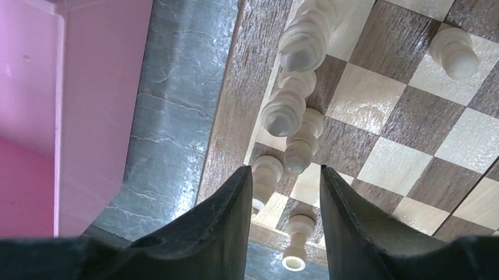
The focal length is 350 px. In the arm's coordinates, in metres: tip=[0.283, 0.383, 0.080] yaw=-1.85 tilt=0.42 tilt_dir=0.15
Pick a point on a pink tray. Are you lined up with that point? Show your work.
Pink tray: pixel (51, 0)
Spot straight below the gripper: (285, 173)
Gap right in the picture ≈ -0.078 m
Gap up in the picture ≈ 0.071 m
Picture right, in the arm's axes = (cos(yaw), sin(yaw)) = (cos(-1.85), sin(-1.85)) = (-0.276, -0.961)
Picture up, in the arm's axes = (-sin(yaw), cos(yaw)) = (0.961, -0.276)
Move = gap right · picture right + gap up · picture up = -0.078 · (-0.276, -0.961) + 0.071 · (0.961, -0.276) = (0.090, 0.055) m
New position = tip + move = (0.283, 0.383) + (0.090, 0.055) = (0.373, 0.438) m
Distance to move = √(0.090² + 0.055²) = 0.105 m
Lined up (within 0.02 m)? 0.105 ≥ 0.02, so no
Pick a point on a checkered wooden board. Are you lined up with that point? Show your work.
Checkered wooden board: pixel (486, 155)
Spot straight below the gripper: (285, 173)
Gap right in the picture ≈ 0.094 m
Gap up in the picture ≈ -0.006 m, ignoring height (the point only appears above the landing spot because of the viewpoint)
Picture right, in the arm's axes = (cos(yaw), sin(yaw)) = (cos(-1.85), sin(-1.85)) = (-0.276, -0.961)
Picture up, in the arm's axes = (-sin(yaw), cos(yaw)) = (0.961, -0.276)
Move = gap right · picture right + gap up · picture up = 0.094 · (-0.276, -0.961) + (-0.006) · (0.961, -0.276) = (-0.032, -0.089) m
New position = tip + move = (0.283, 0.383) + (-0.032, -0.089) = (0.251, 0.294) m
Distance to move = √((-0.032)² + (-0.089)²) = 0.095 m
Lined up (within 0.02 m)? 0.095 ≥ 0.02, so no
